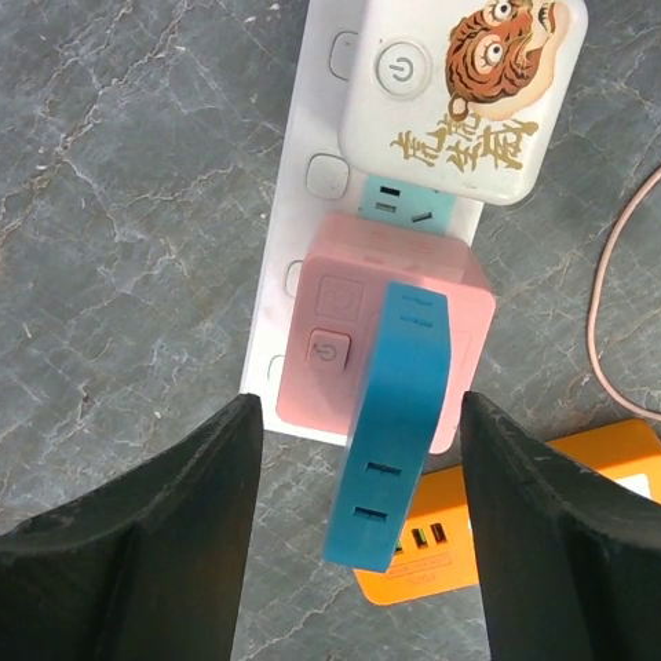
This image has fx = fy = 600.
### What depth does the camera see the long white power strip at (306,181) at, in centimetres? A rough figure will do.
Close to 22 centimetres.

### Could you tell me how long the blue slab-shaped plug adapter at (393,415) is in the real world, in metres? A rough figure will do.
0.07 metres or so.

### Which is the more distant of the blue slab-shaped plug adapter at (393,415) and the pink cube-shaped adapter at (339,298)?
It's the pink cube-shaped adapter.

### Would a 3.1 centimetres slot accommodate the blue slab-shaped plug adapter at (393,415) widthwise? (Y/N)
Y

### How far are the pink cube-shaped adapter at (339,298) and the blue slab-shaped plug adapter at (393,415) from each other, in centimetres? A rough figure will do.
Approximately 6 centimetres.

